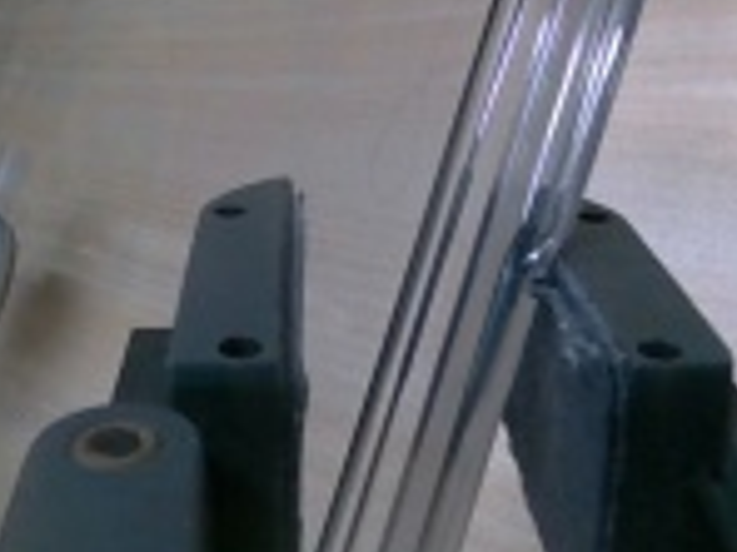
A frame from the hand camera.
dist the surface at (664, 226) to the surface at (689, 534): 2.6 inches
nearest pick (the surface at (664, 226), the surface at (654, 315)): the surface at (654, 315)
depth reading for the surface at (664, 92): 5.6 inches
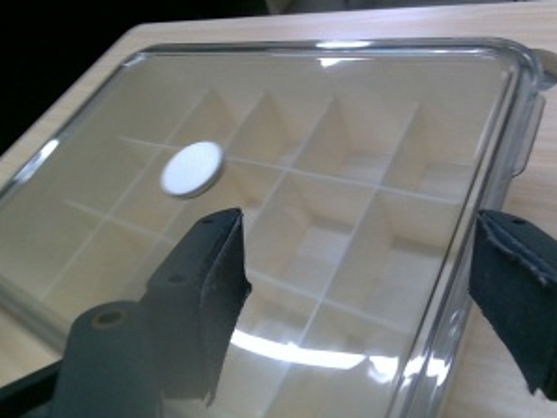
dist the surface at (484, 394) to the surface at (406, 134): 5.3 inches
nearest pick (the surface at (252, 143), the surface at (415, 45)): the surface at (415, 45)
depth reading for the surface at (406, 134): 8.6 inches
